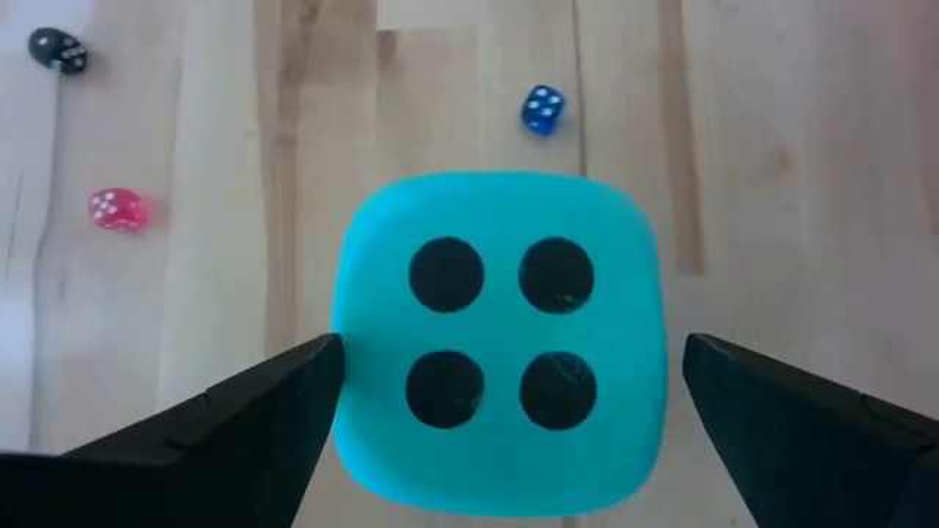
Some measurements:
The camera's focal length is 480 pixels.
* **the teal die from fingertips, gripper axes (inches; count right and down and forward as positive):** (-0.2, -0.2, 0.0)
